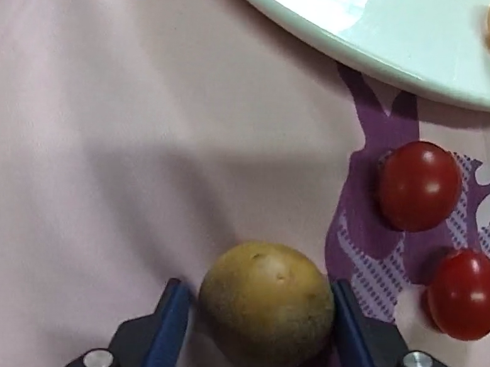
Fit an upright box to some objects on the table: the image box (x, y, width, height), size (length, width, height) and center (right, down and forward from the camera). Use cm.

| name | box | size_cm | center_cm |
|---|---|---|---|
| red cherry tomato | [378, 141, 83, 91] | [2.8, 2.8, 2.3] | [5.9, 0.3, 12.8] |

